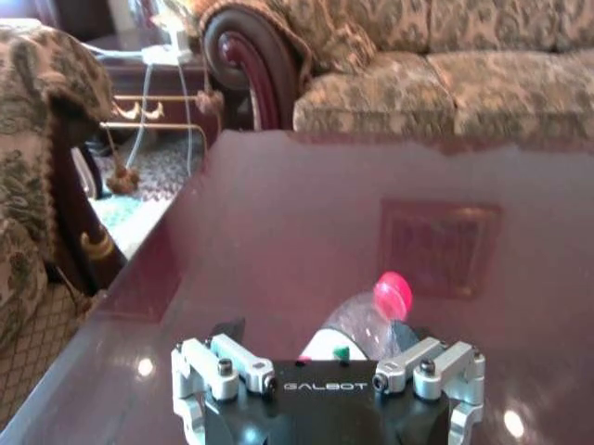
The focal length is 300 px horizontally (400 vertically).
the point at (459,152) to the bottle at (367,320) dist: 452 mm.
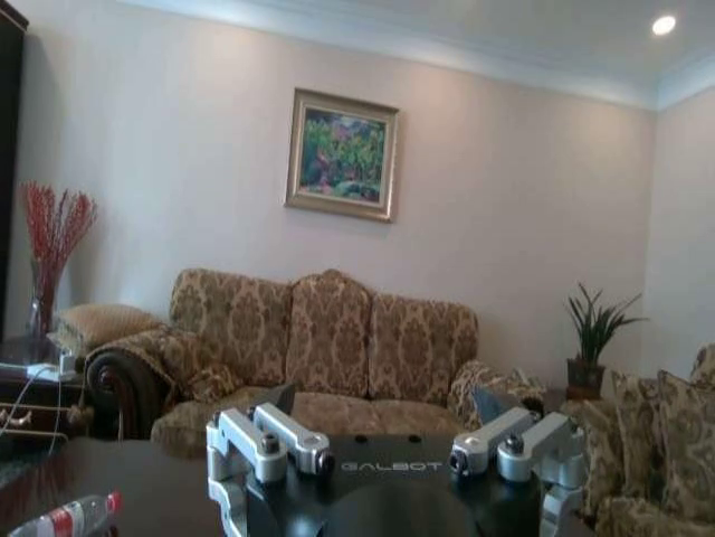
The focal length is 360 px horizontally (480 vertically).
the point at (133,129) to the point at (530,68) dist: 3016 mm.
